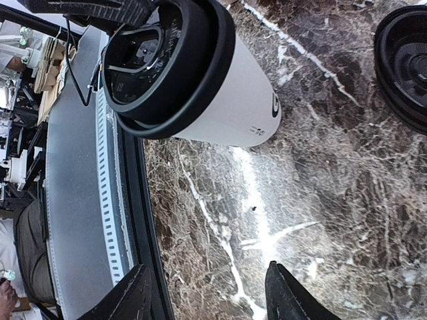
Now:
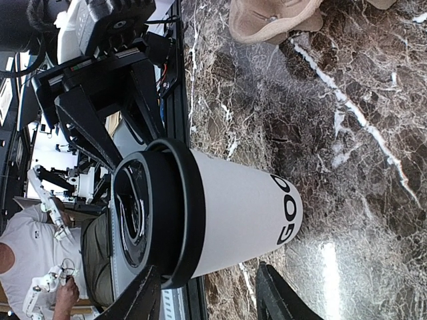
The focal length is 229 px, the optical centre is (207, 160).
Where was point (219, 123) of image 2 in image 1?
hidden
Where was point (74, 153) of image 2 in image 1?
[2, 147]
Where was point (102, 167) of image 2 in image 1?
[36, 147]
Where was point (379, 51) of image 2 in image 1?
[314, 5]
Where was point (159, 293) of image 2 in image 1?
on the gripper
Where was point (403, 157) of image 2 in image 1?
[337, 71]
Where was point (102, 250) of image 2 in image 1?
[36, 239]
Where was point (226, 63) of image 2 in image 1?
hidden
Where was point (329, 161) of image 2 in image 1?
[275, 81]
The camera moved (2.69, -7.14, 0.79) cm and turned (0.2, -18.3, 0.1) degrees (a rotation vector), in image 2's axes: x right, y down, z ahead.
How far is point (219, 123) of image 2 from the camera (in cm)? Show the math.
In image 1: hidden, so can't triangulate
Depth by eye ≈ 27.5 cm
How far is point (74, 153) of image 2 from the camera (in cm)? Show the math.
In image 1: (2, 147)
Lens distortion: too large to triangulate
Depth by eye ≈ 311.5 cm
